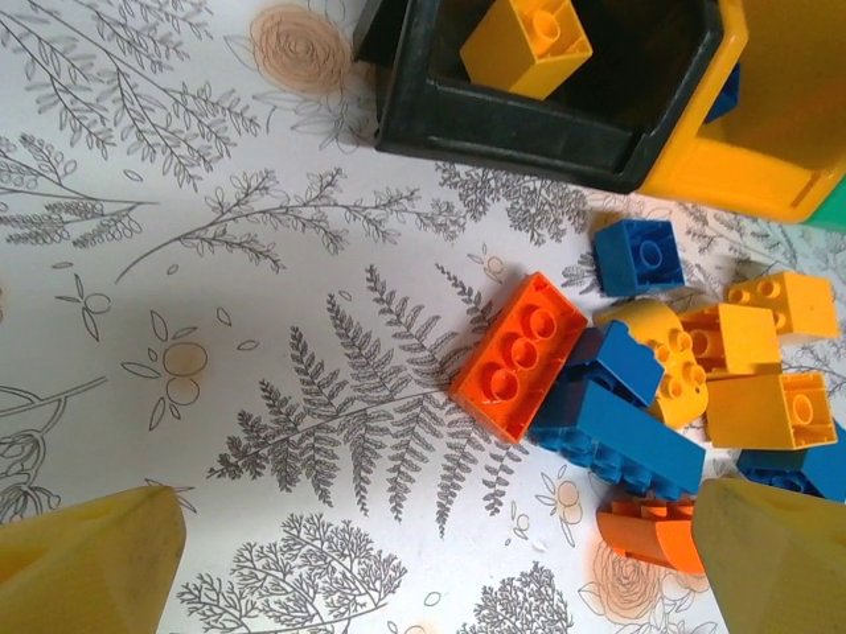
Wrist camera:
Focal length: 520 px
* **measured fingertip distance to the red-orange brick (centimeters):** 11.9
